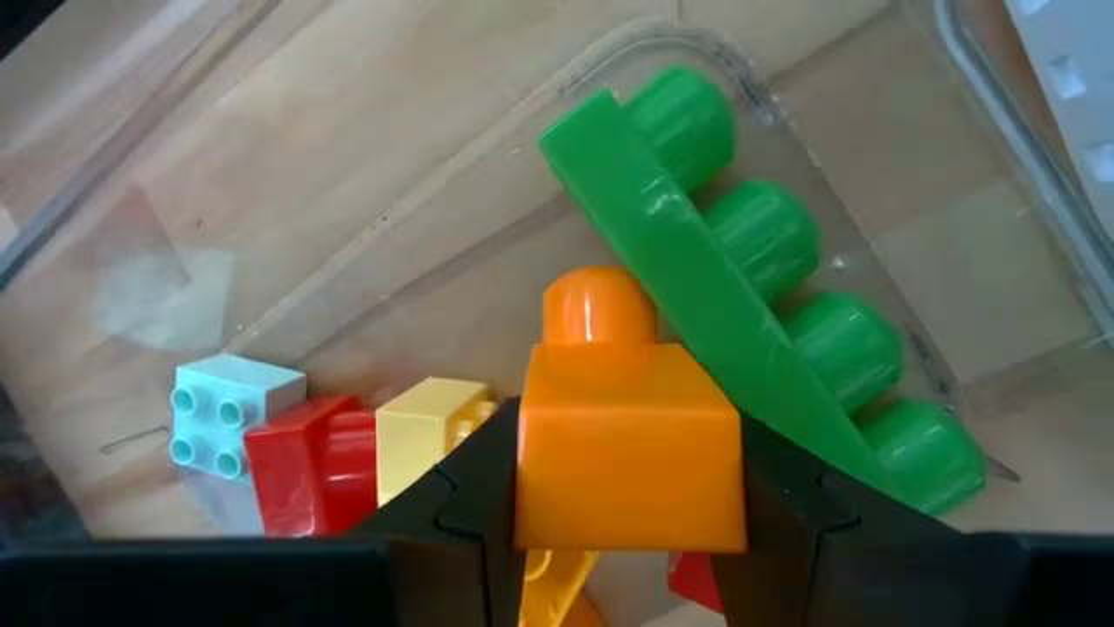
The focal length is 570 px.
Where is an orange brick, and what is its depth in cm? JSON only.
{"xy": [625, 444], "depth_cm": 7.7}
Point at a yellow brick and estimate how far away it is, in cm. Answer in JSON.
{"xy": [430, 427], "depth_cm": 13.4}
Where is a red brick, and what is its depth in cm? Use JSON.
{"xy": [314, 471], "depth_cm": 15.0}
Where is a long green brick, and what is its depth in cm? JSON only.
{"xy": [758, 312], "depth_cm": 11.6}
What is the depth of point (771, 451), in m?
0.079
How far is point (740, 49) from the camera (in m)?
0.140
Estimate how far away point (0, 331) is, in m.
0.213
